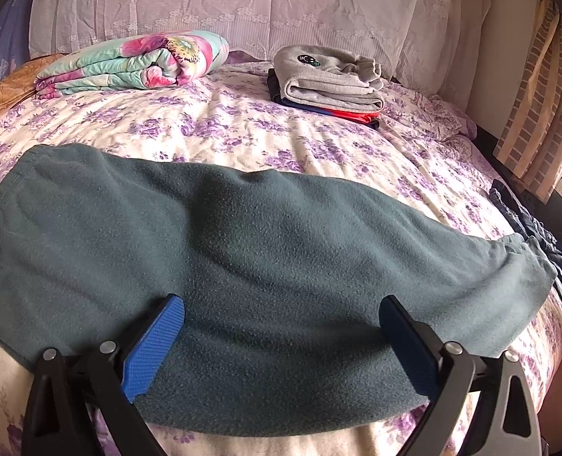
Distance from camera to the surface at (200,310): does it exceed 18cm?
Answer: no
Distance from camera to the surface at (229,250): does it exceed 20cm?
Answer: no
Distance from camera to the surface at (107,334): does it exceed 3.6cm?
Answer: yes
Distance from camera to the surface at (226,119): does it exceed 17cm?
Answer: yes
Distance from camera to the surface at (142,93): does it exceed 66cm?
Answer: no
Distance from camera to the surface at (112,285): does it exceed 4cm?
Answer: yes
